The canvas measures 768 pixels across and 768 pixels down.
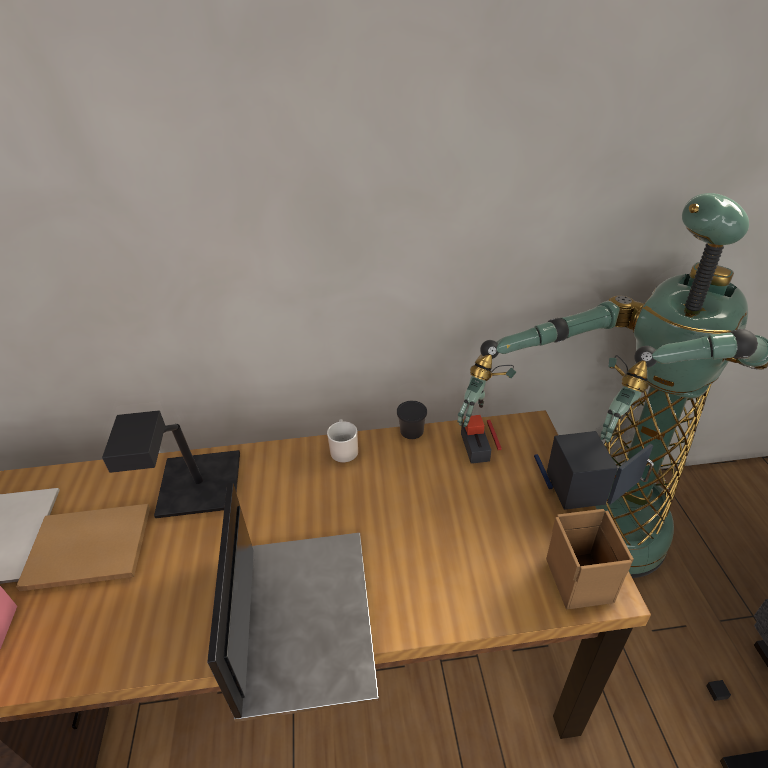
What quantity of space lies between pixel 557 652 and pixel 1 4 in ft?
8.063

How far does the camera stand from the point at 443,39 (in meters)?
1.464

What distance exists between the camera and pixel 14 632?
1358mm

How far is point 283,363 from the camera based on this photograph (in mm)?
2037

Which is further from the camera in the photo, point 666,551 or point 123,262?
point 666,551

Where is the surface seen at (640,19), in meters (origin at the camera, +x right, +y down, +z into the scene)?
(0.664, -0.943, 1.492)

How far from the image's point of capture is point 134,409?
208.2 cm

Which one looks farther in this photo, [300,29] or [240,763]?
[240,763]

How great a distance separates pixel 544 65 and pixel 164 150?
1.039 m

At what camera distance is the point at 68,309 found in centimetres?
180.3

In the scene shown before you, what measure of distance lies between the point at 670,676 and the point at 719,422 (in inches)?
43.98

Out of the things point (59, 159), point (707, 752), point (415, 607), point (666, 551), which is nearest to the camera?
point (415, 607)

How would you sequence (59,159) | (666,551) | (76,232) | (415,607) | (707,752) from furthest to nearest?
(666,551) → (707,752) → (76,232) → (59,159) → (415,607)

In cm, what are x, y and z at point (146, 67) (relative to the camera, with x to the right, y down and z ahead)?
(-58.6, -78.0, 142.1)

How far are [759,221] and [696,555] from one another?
4.266 feet

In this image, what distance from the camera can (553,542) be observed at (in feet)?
4.571

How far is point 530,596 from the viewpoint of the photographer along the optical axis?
1386 mm

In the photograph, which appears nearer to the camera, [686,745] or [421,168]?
[421,168]

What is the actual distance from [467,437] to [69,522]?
1143 millimetres

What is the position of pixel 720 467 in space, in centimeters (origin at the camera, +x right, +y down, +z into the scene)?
(156.6, 38.9, 268.3)

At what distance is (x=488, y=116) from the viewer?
5.236 ft

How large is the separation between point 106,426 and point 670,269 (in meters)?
2.086

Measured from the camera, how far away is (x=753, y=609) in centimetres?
214.6
